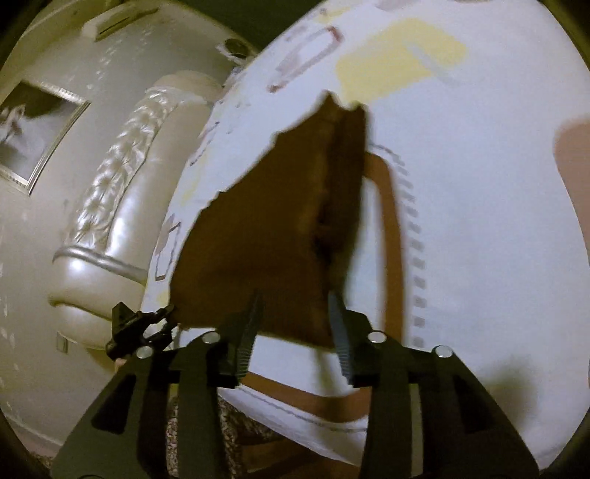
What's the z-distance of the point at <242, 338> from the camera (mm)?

80 mm

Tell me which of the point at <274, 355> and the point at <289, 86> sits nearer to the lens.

the point at <274, 355>

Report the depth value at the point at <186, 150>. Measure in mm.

1194 mm

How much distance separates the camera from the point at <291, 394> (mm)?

177 mm

